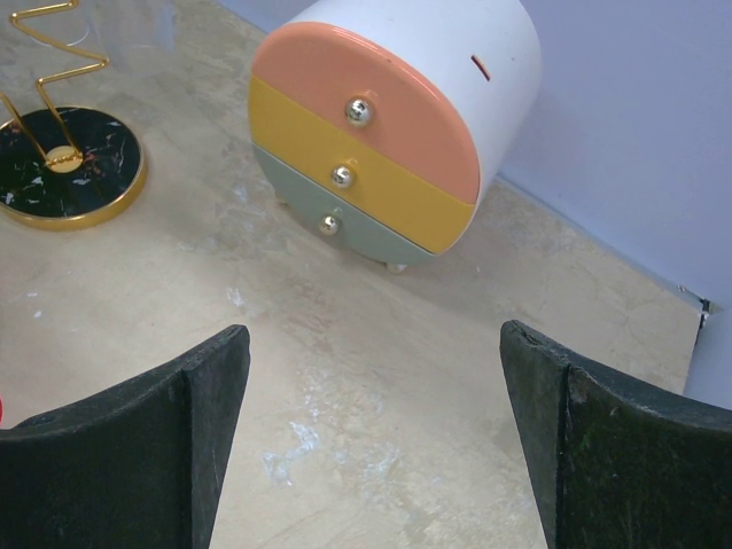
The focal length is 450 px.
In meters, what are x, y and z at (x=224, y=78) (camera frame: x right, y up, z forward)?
(-0.189, 0.262, 0.605)

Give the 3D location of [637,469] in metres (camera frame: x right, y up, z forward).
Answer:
(0.043, -0.031, 0.069)

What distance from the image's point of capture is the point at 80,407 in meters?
0.083

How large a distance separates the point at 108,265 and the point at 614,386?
1.613 feet

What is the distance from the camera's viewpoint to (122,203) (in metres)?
0.485

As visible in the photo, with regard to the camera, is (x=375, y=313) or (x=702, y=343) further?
(x=702, y=343)

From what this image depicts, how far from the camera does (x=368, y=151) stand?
372 mm

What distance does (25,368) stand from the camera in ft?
1.337

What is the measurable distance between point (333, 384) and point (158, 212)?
270mm

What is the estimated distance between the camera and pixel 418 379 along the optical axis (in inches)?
18.63

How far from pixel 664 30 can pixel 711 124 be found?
11.2cm

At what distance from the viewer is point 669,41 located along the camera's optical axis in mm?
426

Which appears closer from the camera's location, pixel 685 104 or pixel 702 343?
pixel 685 104

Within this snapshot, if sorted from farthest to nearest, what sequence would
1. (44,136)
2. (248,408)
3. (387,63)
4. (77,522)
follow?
(44,136), (248,408), (387,63), (77,522)

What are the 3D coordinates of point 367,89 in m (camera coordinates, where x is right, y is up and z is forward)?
(0.001, 0.135, 0.330)

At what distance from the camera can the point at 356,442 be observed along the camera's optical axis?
0.434 m

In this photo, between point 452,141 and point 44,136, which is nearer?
point 452,141

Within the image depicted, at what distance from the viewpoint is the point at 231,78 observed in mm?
607

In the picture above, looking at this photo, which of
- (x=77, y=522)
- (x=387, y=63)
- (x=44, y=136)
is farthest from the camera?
(x=44, y=136)

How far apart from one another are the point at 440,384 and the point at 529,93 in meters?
0.298

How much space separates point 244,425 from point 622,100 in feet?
1.707

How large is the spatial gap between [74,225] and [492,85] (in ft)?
1.406

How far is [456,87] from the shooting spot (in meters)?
0.319
